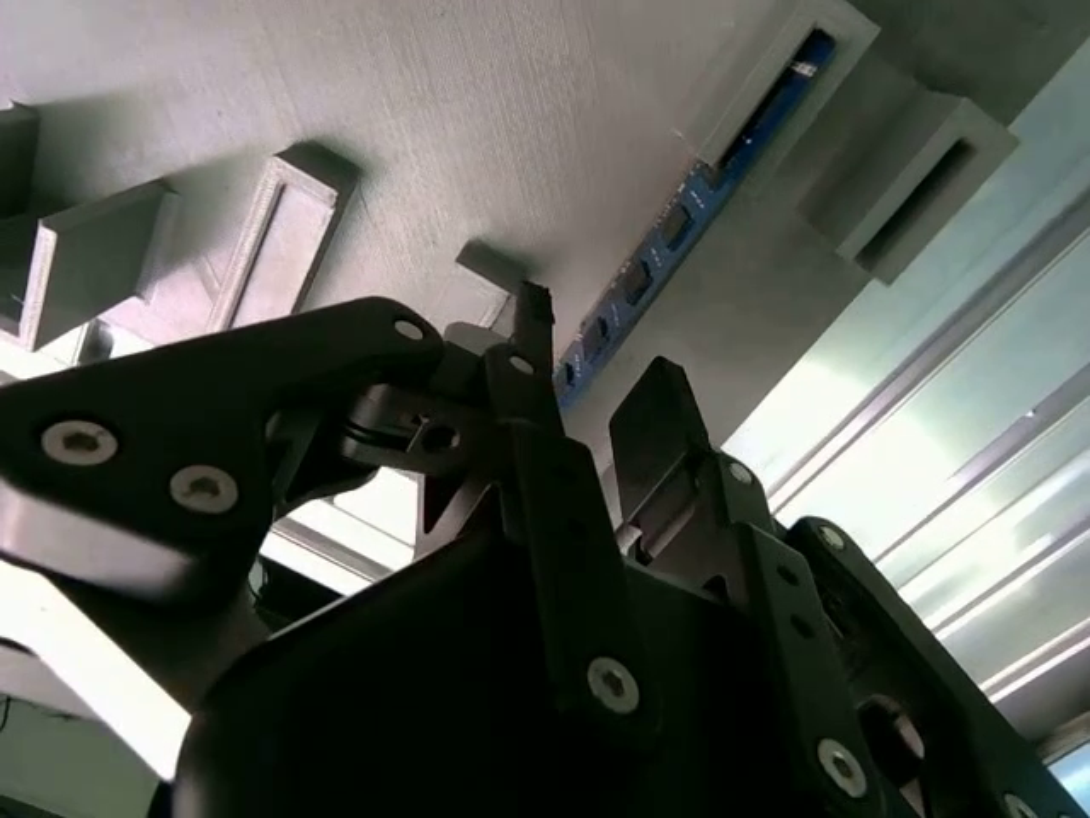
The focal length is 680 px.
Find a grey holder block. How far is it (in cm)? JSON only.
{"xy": [304, 188], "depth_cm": 15.3}
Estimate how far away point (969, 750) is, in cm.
8.4
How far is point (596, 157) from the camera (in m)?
0.156
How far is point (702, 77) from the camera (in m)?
0.146
